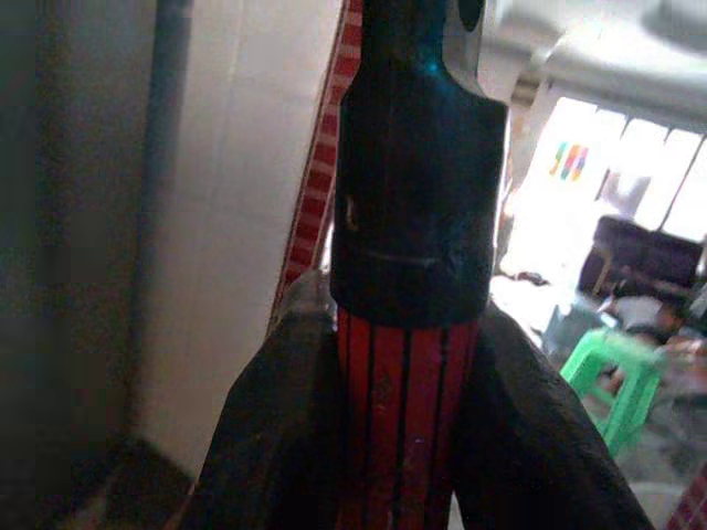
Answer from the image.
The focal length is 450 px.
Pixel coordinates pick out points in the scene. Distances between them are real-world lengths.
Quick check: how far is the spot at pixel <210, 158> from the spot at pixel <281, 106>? about 6.8 inches
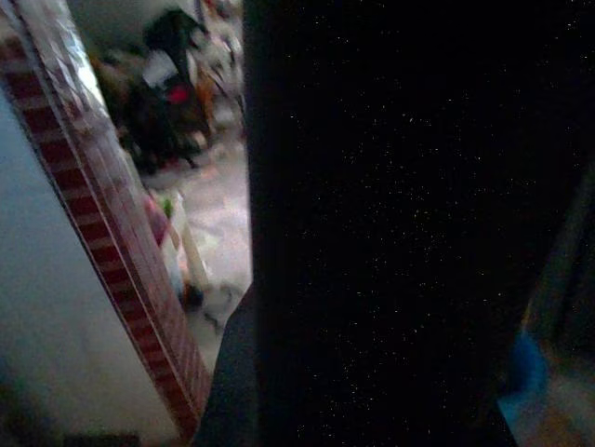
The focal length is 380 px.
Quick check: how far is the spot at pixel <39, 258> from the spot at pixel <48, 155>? about 7.8 inches
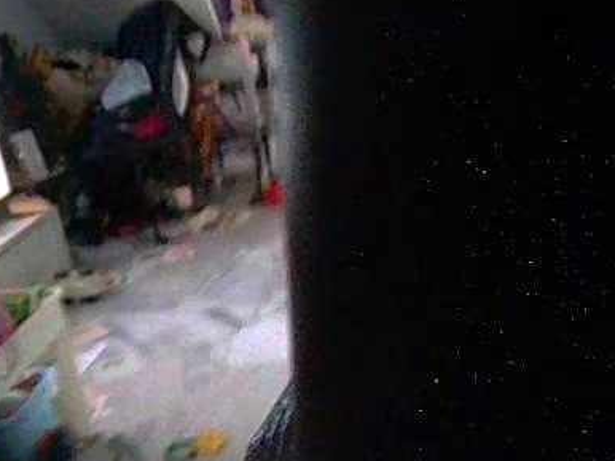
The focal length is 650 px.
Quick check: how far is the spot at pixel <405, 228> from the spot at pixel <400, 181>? about 0.2 inches
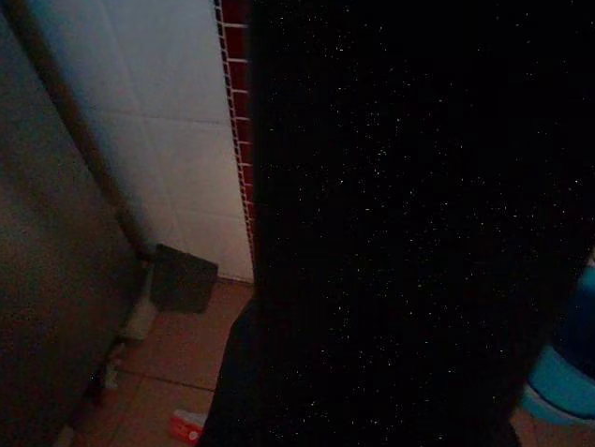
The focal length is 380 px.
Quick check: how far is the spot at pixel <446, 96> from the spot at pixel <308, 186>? about 1.1 inches
